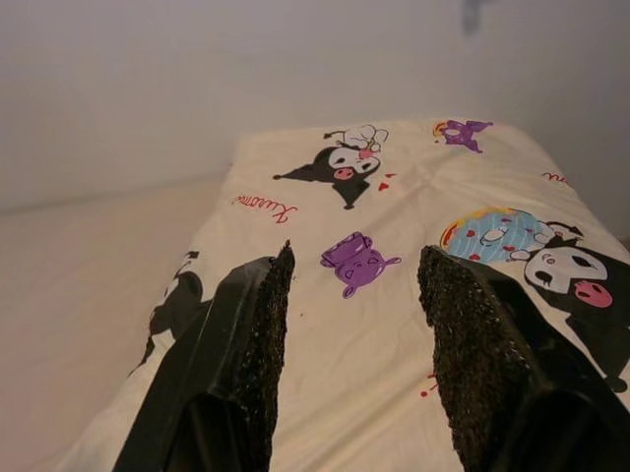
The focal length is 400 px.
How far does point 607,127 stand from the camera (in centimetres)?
89.9

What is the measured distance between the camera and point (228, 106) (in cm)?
90.6

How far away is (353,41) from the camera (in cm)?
83.0

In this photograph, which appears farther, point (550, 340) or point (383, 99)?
point (383, 99)

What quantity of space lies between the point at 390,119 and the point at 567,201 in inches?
16.30

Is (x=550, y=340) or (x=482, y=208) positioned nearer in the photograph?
(x=550, y=340)

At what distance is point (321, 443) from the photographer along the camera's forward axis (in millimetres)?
376

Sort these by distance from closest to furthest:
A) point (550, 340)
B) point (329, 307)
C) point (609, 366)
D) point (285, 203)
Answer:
point (550, 340) < point (609, 366) < point (329, 307) < point (285, 203)

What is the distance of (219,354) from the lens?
0.06m

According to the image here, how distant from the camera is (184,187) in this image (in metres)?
0.99

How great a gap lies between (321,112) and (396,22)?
23.6 centimetres

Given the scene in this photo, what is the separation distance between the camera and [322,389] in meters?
0.42

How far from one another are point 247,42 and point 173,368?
2.906 ft

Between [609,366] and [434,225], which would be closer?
[609,366]

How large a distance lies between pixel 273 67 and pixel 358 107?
0.672 feet

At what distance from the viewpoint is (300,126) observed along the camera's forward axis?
3.037ft

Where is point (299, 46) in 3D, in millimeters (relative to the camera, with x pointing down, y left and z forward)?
(-387, 29, 838)

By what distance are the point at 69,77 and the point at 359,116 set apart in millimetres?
647

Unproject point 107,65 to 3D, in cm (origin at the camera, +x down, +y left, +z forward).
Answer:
(-36.1, 44.5, 86.8)

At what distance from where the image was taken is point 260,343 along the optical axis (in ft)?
0.24

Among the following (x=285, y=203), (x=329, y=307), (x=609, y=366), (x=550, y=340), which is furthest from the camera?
(x=285, y=203)

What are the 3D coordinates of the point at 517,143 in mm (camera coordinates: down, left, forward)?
(-172, -393, 774)
